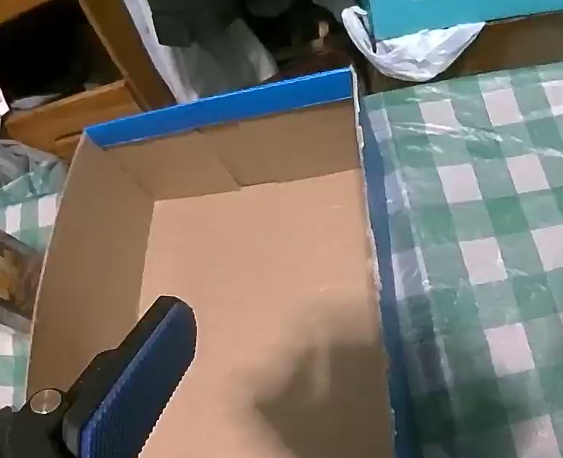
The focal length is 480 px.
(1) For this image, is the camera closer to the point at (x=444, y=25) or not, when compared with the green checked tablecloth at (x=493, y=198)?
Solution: no
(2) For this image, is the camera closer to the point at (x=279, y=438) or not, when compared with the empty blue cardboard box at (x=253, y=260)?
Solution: yes
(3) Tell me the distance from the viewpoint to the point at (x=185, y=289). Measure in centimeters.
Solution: Seen from the camera, the point at (x=185, y=289) lies at a depth of 39.0 cm.
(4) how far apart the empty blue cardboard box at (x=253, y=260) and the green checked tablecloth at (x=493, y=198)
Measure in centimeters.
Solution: The actual distance between the empty blue cardboard box at (x=253, y=260) and the green checked tablecloth at (x=493, y=198) is close to 19.6 cm.
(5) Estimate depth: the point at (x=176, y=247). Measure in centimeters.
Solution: From the viewpoint of this photo, the point at (x=176, y=247) is 41.1 cm away.
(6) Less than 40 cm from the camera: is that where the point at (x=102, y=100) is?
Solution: no
